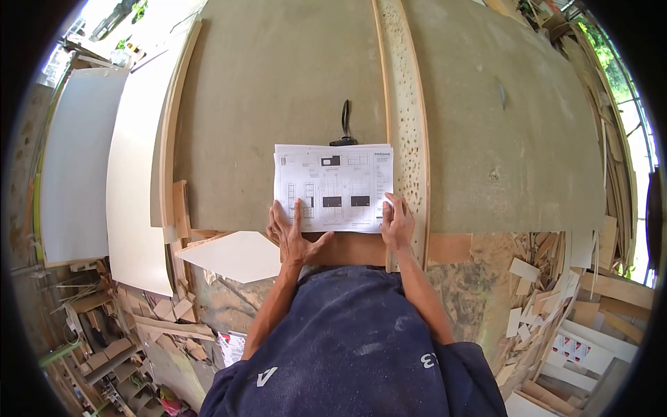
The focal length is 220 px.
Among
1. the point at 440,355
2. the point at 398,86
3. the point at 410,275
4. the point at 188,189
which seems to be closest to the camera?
the point at 440,355

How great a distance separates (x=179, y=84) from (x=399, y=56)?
0.755m

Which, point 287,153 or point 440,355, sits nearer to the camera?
point 440,355

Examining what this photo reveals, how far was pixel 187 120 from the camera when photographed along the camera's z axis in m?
0.551

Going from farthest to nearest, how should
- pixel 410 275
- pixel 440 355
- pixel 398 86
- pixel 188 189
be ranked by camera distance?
1. pixel 188 189
2. pixel 398 86
3. pixel 410 275
4. pixel 440 355

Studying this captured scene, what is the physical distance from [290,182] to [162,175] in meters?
0.434

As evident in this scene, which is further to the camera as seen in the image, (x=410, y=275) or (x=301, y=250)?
(x=301, y=250)

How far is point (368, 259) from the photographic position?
0.579 metres

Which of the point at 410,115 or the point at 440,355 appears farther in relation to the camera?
the point at 410,115

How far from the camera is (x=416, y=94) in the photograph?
0.515 metres

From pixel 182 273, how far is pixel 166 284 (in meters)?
0.176

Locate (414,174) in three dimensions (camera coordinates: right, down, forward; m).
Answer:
(0.211, -0.124, 0.538)

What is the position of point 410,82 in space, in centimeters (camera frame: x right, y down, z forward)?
(22.4, -41.1, 51.4)

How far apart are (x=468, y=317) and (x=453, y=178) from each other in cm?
136.1

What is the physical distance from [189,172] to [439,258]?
0.818m

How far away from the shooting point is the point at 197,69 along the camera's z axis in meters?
0.522

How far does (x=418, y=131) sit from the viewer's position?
526 mm

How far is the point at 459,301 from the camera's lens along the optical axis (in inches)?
52.54

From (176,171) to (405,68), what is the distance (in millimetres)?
817

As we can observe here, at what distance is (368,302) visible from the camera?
40.4cm

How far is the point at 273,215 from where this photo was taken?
0.536 m

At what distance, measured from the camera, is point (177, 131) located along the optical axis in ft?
1.803

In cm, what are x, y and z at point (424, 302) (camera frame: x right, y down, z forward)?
(19.3, 17.7, 41.6)
